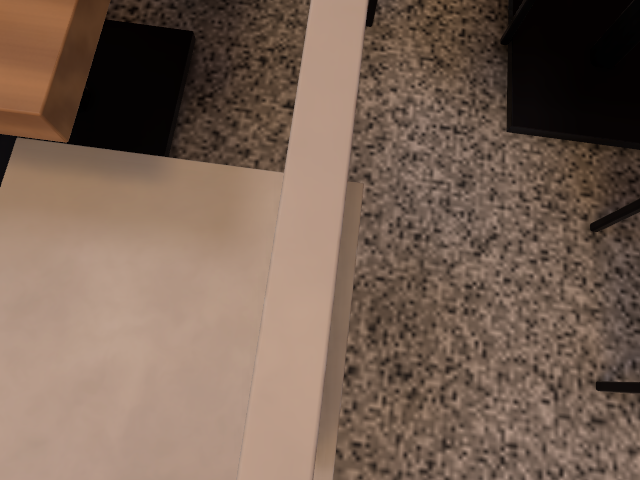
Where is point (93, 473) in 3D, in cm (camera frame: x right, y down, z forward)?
(-23.7, 24.4, 49.6)

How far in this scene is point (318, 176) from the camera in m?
0.220

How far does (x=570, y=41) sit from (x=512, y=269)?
59.6 centimetres

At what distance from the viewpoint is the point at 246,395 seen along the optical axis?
0.523 metres

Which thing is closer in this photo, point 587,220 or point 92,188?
point 92,188

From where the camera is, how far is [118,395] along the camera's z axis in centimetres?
51.7

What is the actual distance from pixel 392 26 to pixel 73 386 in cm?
105.8

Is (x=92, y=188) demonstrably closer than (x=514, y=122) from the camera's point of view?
Yes

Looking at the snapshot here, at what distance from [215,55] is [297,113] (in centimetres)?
101.3

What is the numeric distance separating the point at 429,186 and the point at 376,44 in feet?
1.271

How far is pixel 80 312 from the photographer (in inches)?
21.24

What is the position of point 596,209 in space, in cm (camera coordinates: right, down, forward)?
(62.4, -6.9, 107.1)

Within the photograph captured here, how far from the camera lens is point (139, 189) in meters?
0.583

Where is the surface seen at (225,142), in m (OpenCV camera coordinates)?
(-0.214, -0.221, 1.075)

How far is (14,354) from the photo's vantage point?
1.720ft

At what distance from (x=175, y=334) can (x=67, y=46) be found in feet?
1.047

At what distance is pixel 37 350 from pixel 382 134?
0.820 m

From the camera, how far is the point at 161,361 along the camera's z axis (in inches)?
20.83

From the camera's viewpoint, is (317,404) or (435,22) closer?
(317,404)

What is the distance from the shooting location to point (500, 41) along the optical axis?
3.862 ft

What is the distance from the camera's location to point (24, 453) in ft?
1.633

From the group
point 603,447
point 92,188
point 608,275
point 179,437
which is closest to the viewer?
point 179,437

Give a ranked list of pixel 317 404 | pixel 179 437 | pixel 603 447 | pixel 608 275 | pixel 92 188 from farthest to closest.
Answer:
pixel 608 275
pixel 603 447
pixel 92 188
pixel 179 437
pixel 317 404
